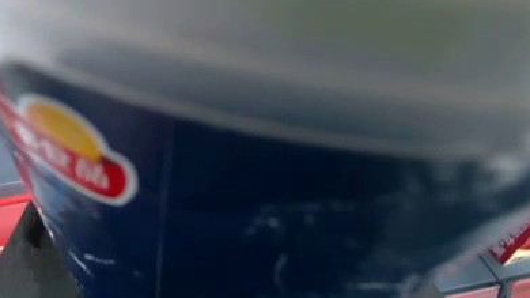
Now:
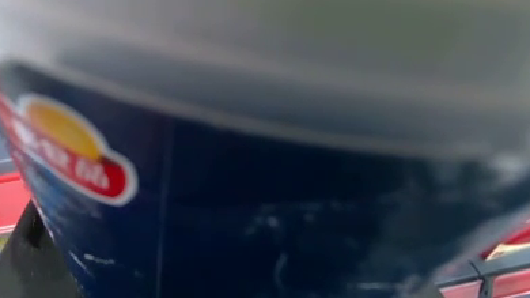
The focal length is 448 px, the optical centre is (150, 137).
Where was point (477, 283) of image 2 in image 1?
[495, 288]
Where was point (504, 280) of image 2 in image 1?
[525, 285]
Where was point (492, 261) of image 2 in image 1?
[510, 266]
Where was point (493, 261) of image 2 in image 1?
[512, 266]
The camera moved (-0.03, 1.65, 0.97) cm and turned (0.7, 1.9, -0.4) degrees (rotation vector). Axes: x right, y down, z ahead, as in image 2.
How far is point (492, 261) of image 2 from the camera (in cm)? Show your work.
Match in image 1: (510, 266)
Lens distortion: small
With the camera's turn undone = (510, 266) rotated by (-0.7, -1.9, 0.4) degrees = (486, 271)
Parallax in y = 271 - 261 = 10 px
Pixels from centre = 271 - 137 = 134 px
Depth = (focal length * move down - pixels from centre * move ahead) / parallax = (448 * 1.65 - 134 * 0.97) / 10 = (739.2 - 129.98) / 10 = 609.22 / 10 = 60.9 cm
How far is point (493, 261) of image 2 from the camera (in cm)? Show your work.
Match in image 1: (512, 266)
Lens distortion: small
With the camera's turn undone = (512, 266) rotated by (-0.7, -1.9, 0.4) degrees = (488, 271)
Parallax in y = 271 - 261 = 10 px
Pixels from centre = 271 - 137 = 134 px
Depth = (focal length * move down - pixels from centre * move ahead) / parallax = (448 * 1.65 - 134 * 0.97) / 10 = (739.2 - 129.98) / 10 = 609.22 / 10 = 60.9 cm
